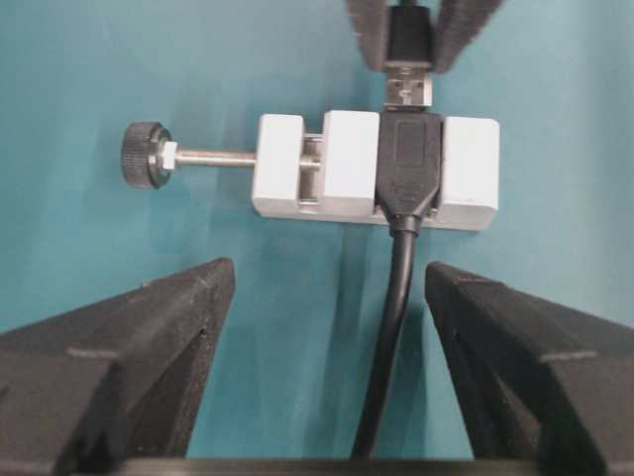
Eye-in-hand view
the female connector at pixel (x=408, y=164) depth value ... 165 millimeters
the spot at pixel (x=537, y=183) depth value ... 188 millimeters
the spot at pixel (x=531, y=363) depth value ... 103 millimeters
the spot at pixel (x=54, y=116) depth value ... 203 millimeters
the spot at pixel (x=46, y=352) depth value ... 91 millimeters
